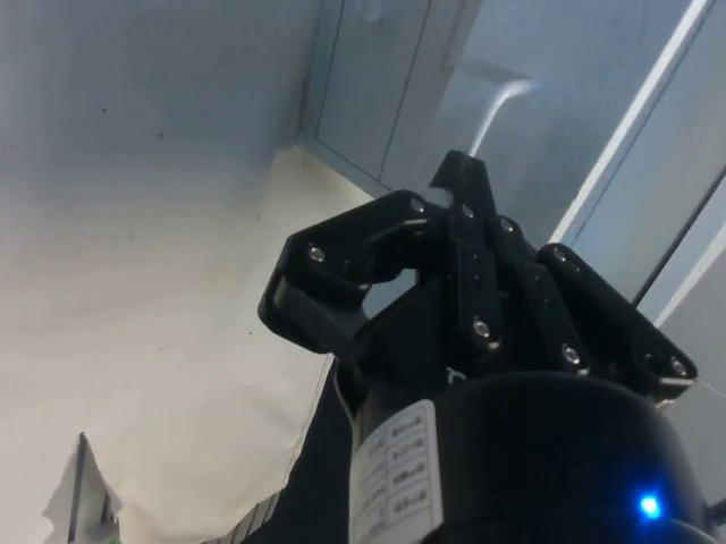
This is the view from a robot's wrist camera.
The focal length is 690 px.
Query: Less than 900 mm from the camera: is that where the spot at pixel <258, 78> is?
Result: Yes.
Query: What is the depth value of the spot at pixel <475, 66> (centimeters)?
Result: 48.6 cm.
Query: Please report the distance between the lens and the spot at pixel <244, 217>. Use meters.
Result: 0.644 m.
